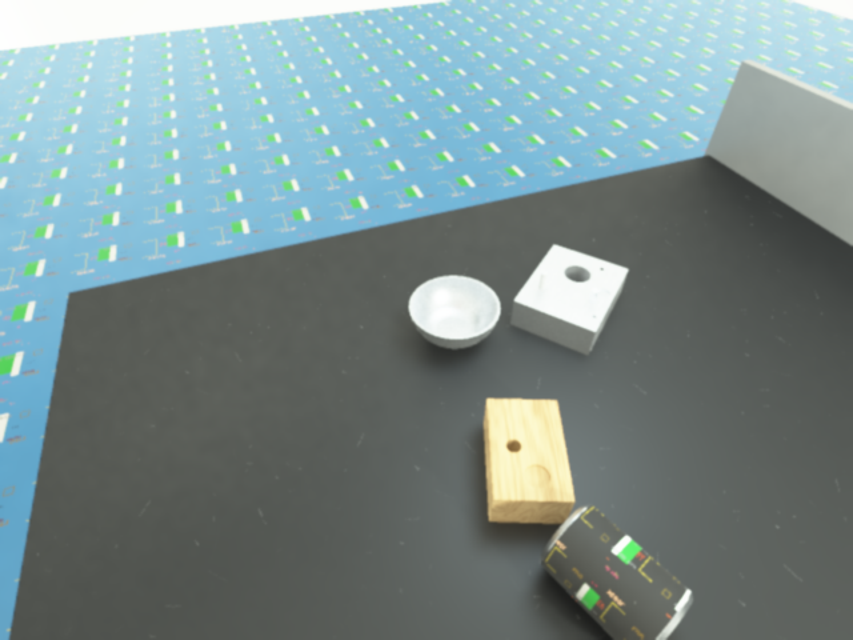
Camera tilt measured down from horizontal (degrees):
45 degrees
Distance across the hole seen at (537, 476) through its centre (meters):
0.026 meters
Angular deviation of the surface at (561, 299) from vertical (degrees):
90 degrees
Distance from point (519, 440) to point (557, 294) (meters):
0.248 meters
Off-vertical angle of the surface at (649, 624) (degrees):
54 degrees
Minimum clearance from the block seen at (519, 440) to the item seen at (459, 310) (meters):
0.096 meters
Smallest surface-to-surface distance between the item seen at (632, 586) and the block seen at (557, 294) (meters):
0.239 meters
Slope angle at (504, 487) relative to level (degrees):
0 degrees
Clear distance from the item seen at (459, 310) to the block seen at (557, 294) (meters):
0.022 meters
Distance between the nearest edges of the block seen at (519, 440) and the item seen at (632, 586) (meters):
0.009 meters
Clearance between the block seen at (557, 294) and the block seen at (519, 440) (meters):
0.130 meters
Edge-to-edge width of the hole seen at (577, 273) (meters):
0.039 meters
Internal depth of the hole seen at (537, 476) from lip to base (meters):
0.003 meters
